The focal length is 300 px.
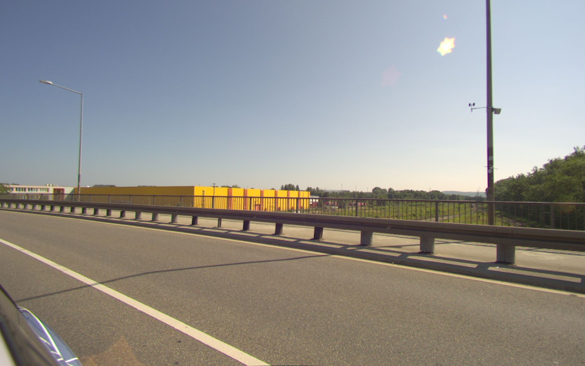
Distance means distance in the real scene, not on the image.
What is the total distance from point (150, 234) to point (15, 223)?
854cm

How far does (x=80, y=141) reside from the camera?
75.6 feet

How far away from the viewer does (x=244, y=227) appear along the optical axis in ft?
37.1

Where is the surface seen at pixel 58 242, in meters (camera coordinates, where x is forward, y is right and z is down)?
(8.74, -6.59, 1.68)

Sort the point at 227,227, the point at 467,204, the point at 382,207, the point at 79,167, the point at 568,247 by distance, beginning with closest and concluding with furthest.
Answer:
the point at 568,247 → the point at 467,204 → the point at 382,207 → the point at 227,227 → the point at 79,167

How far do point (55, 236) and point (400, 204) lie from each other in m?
10.9

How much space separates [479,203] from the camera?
314 inches

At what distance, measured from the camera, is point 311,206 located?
36.4 feet

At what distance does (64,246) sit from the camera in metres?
7.97

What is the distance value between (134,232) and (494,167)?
37.4 feet

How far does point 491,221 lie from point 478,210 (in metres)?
0.43

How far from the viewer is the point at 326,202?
10.8 m

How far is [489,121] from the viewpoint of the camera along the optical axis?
318 inches

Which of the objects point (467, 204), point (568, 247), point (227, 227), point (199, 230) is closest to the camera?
point (568, 247)

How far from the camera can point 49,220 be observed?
15.1m

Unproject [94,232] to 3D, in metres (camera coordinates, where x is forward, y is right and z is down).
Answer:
(10.78, -6.86, 1.75)

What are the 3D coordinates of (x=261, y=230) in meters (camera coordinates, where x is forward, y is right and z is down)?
(10.39, -0.90, 1.59)

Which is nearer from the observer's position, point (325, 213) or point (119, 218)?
point (325, 213)

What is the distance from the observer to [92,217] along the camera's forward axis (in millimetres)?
15301

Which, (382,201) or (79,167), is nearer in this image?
(382,201)

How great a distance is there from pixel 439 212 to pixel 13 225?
53.7 feet

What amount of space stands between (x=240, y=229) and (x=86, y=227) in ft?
22.0

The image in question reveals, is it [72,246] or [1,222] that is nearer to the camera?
[72,246]
